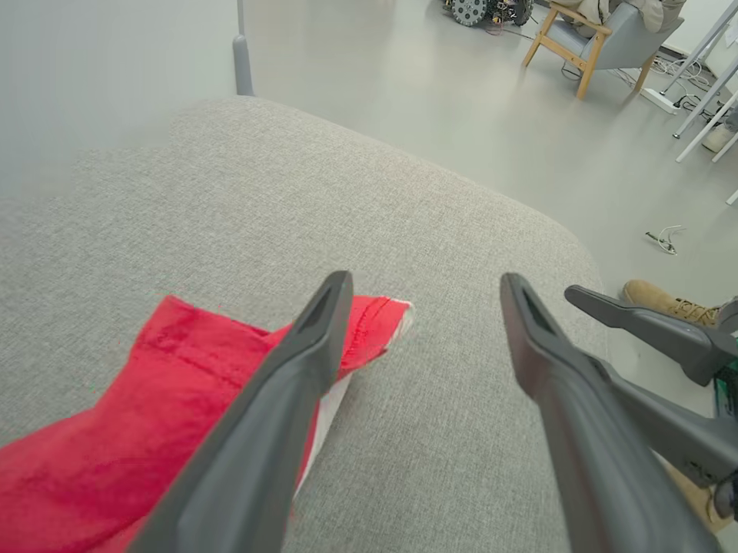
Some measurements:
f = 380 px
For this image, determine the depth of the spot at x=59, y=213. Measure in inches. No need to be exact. 11 in
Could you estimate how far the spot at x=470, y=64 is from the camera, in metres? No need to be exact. 1.80 m
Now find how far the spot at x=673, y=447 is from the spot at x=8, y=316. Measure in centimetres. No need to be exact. 33 cm
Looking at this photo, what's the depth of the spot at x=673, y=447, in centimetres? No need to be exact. 13 cm
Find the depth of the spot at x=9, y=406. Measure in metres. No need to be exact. 0.19 m
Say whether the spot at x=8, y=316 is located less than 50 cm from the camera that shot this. Yes
